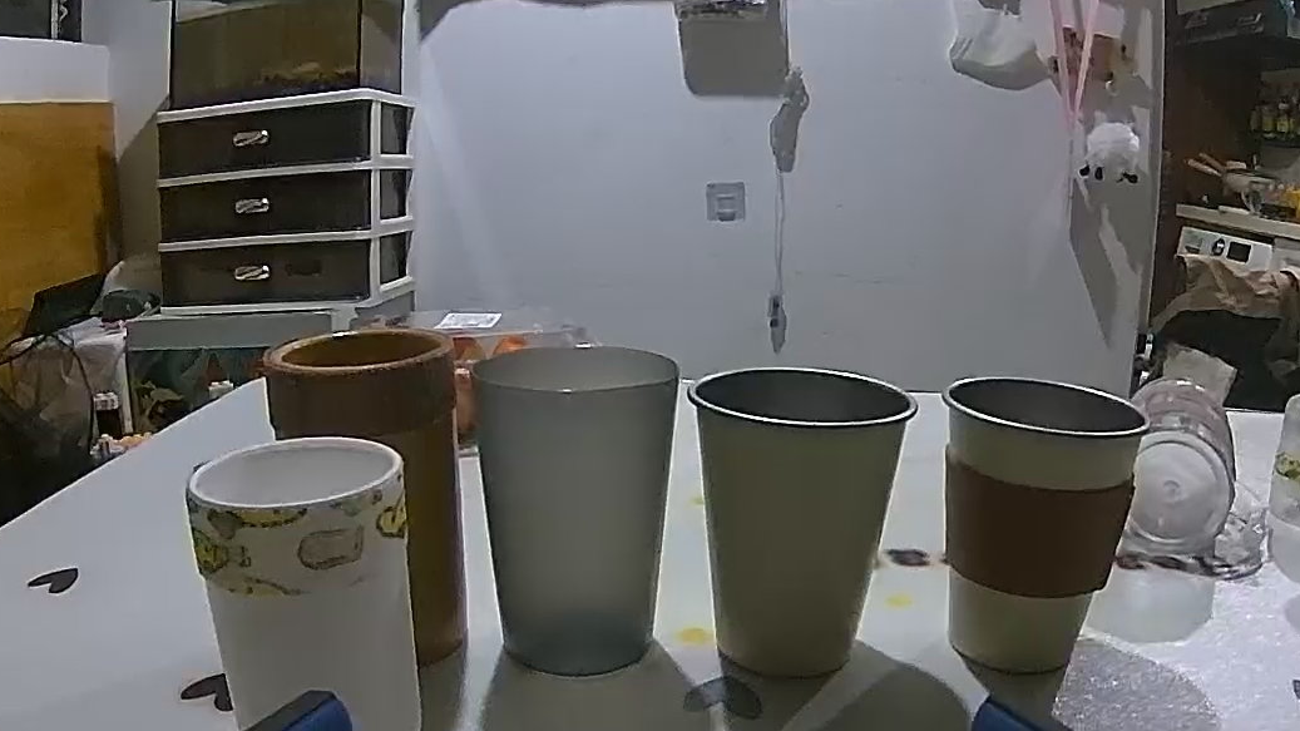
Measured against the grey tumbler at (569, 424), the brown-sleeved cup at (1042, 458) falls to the right in the image.
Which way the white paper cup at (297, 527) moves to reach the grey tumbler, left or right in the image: right.
